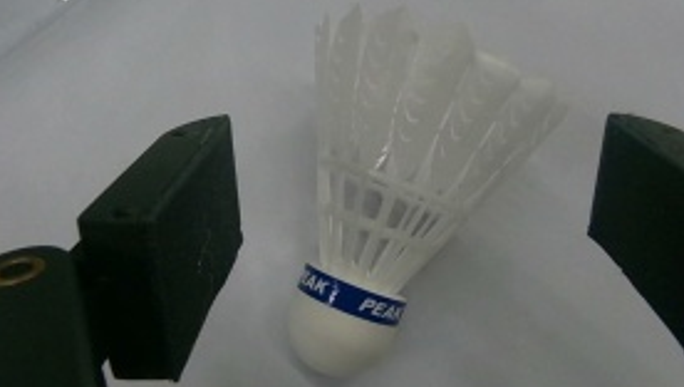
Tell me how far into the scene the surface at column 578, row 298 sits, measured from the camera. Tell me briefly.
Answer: Close to 14.2 cm.
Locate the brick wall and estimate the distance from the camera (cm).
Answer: I can't find the brick wall in this picture.
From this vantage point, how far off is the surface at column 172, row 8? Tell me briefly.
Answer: About 18.4 cm from the camera.
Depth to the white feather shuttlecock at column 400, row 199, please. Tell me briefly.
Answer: About 11.7 cm from the camera.
